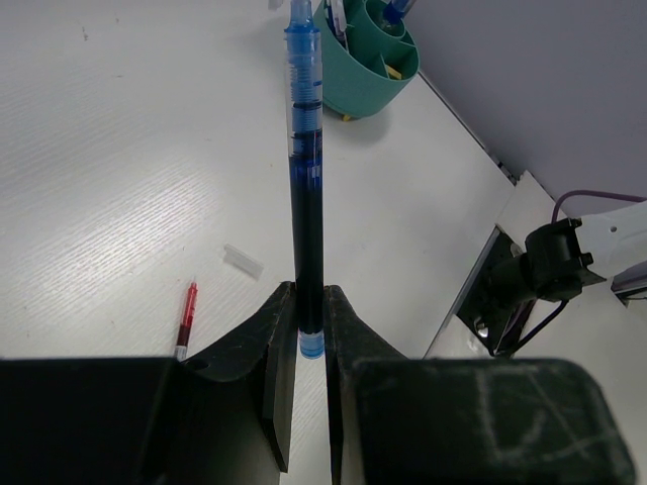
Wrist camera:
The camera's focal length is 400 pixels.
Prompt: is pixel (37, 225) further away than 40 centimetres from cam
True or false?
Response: False.

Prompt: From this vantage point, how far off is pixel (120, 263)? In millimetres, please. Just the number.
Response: 338

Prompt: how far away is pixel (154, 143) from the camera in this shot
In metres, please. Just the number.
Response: 0.395

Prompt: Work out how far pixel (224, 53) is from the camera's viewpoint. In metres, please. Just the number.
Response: 0.487

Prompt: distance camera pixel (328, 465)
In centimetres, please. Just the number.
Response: 36.3

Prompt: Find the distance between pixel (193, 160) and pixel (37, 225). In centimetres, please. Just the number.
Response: 15.2

